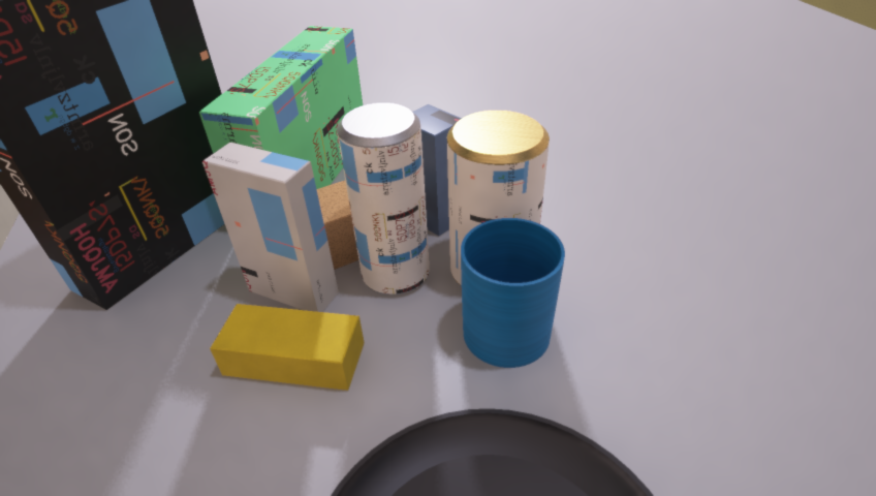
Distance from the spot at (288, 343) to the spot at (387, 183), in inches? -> 5
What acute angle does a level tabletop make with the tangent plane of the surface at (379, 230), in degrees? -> 90
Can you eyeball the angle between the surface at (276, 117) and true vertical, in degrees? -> 0
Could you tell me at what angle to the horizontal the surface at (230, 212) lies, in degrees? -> 90
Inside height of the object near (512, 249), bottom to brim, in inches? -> 3
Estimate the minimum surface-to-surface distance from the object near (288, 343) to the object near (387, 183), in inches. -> 2
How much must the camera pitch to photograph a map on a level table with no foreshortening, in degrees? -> 49
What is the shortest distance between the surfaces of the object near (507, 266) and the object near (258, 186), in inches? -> 4
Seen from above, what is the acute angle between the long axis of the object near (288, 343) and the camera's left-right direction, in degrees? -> 9
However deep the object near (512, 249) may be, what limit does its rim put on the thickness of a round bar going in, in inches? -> 2
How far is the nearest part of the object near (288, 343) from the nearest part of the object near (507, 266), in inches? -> 3
